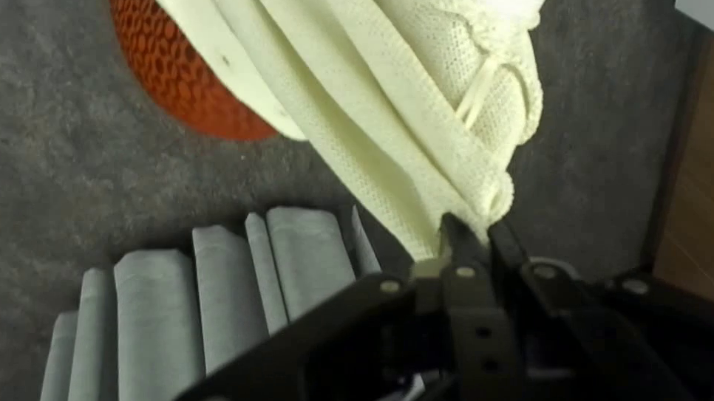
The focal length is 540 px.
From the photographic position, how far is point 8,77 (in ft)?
4.216

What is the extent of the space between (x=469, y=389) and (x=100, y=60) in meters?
1.427

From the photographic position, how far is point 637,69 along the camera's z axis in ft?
5.505

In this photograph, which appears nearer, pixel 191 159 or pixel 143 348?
pixel 143 348

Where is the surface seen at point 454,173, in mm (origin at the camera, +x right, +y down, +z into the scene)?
(29, -8, 159)

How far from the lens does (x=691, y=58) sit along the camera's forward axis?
1689mm

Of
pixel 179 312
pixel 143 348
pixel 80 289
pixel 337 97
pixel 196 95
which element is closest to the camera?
pixel 337 97

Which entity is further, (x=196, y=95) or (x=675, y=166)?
(x=675, y=166)

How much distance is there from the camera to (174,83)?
39.5 cm

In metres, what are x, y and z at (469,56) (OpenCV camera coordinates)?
(0.034, -0.043, 0.159)

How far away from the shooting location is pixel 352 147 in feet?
0.600

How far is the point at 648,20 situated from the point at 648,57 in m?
0.140

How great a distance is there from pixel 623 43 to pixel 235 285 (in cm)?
136.1

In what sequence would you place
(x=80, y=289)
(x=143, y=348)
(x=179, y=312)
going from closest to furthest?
1. (x=143, y=348)
2. (x=179, y=312)
3. (x=80, y=289)

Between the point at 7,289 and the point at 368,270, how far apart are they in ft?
3.753

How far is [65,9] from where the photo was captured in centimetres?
121.0

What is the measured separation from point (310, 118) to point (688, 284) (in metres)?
2.251

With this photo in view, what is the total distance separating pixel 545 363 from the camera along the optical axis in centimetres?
11.1

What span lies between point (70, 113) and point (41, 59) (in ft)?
0.512

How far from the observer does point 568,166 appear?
191.4cm

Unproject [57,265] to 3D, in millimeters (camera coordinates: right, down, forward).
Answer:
(-937, 203, 1731)

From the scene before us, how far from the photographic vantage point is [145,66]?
0.414 m

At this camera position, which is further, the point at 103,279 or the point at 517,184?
the point at 517,184
